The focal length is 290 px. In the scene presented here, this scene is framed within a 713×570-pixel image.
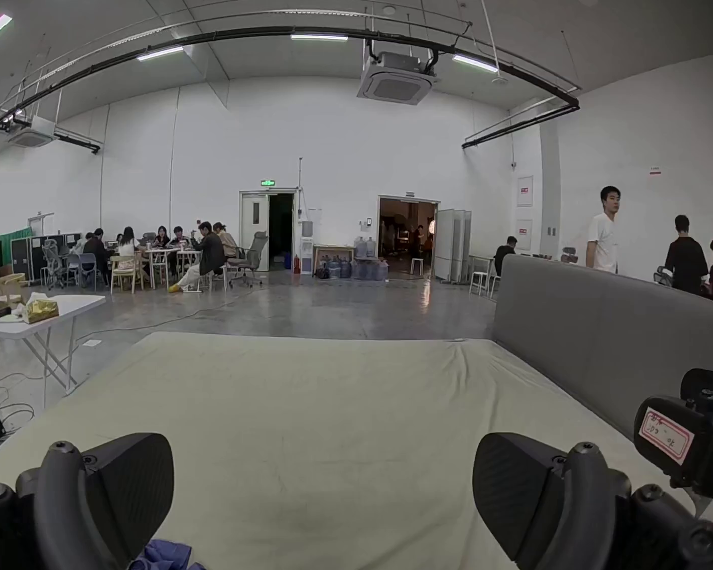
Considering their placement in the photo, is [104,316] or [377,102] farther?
[377,102]

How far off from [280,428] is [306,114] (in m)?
7.675

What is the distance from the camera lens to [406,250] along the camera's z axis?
8.390 metres

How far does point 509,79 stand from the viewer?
5472mm

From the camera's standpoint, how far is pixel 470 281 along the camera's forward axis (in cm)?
702.8

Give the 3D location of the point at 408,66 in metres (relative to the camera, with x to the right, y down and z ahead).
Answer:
(0.821, -3.039, 3.241)

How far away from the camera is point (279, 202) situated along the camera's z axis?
7081mm

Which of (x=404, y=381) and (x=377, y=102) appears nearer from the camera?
(x=404, y=381)

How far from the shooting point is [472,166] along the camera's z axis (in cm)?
754.7

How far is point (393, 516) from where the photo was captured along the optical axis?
1.553 ft

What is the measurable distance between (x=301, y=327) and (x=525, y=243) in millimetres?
7152

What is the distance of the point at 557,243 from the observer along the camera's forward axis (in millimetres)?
6944

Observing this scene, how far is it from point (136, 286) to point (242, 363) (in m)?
5.202

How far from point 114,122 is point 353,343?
9.636 m

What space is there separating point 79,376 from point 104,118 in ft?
29.209

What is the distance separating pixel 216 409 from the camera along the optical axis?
0.784 metres

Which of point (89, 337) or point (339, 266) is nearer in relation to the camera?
point (89, 337)

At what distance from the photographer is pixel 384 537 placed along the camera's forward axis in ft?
1.378

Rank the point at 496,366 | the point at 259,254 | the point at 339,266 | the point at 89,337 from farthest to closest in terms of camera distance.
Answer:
1. the point at 339,266
2. the point at 259,254
3. the point at 89,337
4. the point at 496,366

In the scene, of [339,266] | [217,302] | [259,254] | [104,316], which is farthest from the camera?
[339,266]

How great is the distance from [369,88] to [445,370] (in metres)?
4.195

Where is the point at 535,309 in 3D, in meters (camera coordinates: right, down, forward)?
(0.874, 0.110, 1.235)

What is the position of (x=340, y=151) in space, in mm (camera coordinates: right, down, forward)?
(-347, -3461, 6926)
